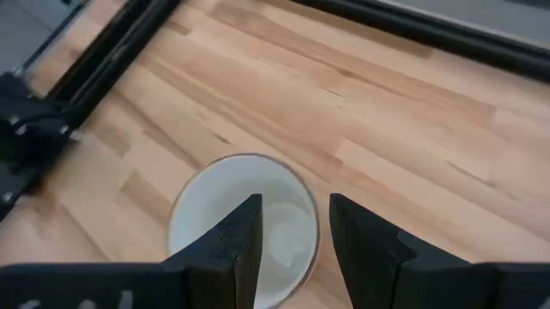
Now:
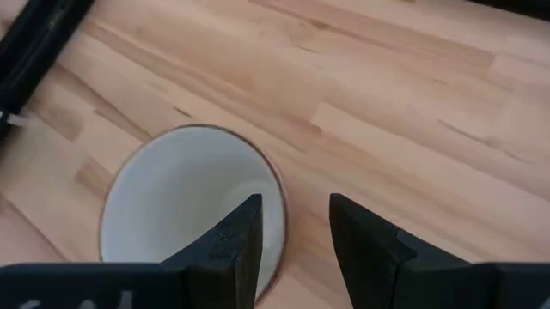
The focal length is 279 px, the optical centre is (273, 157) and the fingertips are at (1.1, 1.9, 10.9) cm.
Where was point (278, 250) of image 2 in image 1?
[305, 268]
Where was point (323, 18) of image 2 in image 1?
[348, 67]
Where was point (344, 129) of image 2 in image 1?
[363, 163]
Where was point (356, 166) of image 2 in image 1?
[372, 195]
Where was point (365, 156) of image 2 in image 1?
[381, 188]
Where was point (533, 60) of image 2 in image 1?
[530, 115]
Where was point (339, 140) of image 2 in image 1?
[357, 172]
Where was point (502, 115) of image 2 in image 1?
[502, 161]
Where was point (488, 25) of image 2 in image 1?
[491, 82]
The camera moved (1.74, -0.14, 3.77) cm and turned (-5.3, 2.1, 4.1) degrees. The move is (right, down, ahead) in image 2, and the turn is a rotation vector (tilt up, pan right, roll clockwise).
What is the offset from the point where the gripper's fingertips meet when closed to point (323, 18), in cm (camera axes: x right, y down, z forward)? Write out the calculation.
Match in image 1: (348, 67)
Lens distortion: small, but the shift is too small to rely on once the turn is undone
Depth ≈ 26.4 cm
Right of the camera ≈ 4.7 cm
Down from the camera ≈ -13.3 cm
Offset = (right, down, depth) - fingertips = (4.7, -13.3, 26.4) - (1.1, 1.9, 10.9) = (3.6, -15.2, 15.5) cm
Would the fingertips close on that exact spot? no
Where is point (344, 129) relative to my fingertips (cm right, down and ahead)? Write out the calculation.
Match in image 1: (363, 163)
Lens distortion: small
Corrected for the turn = (363, 163) rotated by (5.3, -2.1, -4.1) degrees = (351, 131)
Parallax in x = 351 - 344 = 7 px, too small to triangulate
Depth ≈ 23.5 cm
Right of the camera = (x - centre x) * depth / focal length = (344 - 273) * 23.5 / 279 = 6.0 cm
Down from the camera = (y - centre y) * depth / focal length = (129 - 157) * 23.5 / 279 = -2.4 cm
Offset = (right, down, depth) - fingertips = (6.0, -2.4, 23.5) - (1.1, 1.9, 10.9) = (4.9, -4.3, 12.6) cm
Would the fingertips close on that exact spot? no
